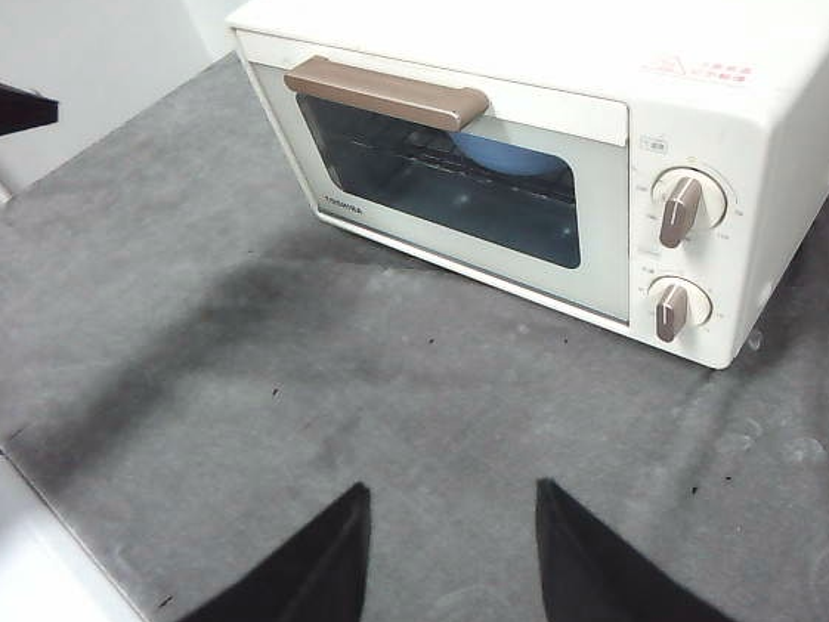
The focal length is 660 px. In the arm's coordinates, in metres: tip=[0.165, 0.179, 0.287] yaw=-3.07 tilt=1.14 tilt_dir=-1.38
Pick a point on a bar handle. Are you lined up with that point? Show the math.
Bar handle: at (413, 101)
Going straight down, the gripper lands: below the image
Error right in the image ≈ -0.038 m
Error up in the image ≈ 0.285 m
Image right, in the arm's axes = (cos(yaw), sin(yaw)) = (cos(-3.07), sin(-3.07)) = (-0.997, -0.072)
Image up, in the arm's axes = (-sin(yaw), cos(yaw)) = (0.072, -0.997)
Move = error right * image right + error up * image up = -0.038 * (-0.997, -0.072) + 0.285 * (0.072, -0.997) = (0.058, -0.281) m
Goal = tip + move = (0.165, 0.179) + (0.058, -0.281) = (0.223, -0.102) m
Length of the move = sqrt(0.058^2 + (-0.281)^2) = 0.287 m
Lined up (within 0.02 m)? 0.287 >= 0.02, so no
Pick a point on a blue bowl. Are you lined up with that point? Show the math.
Blue bowl: at (501, 157)
Going straight down, the gripper lands: below the image
Error right in the image ≈ 0.003 m
Error up in the image ≈ 0.295 m
Image right, in the arm's axes = (cos(yaw), sin(yaw)) = (cos(-3.07), sin(-3.07)) = (-0.997, -0.072)
Image up, in the arm's axes = (-sin(yaw), cos(yaw)) = (0.072, -0.997)
Move = error right * image right + error up * image up = 0.003 * (-0.997, -0.072) + 0.295 * (0.072, -0.997) = (0.018, -0.294) m
Goal = tip + move = (0.165, 0.179) + (0.018, -0.294) = (0.183, -0.115) m
Length of the move = sqrt(0.018^2 + (-0.294)^2) = 0.295 m
Lined up (within 0.02 m)? 0.295 >= 0.02, so no
